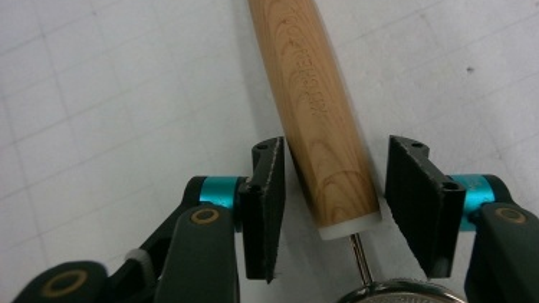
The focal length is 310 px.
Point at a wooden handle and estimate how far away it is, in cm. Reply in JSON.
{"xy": [324, 142], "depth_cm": 9.1}
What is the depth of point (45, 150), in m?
0.12
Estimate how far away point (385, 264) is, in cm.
10.2
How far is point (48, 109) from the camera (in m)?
0.12
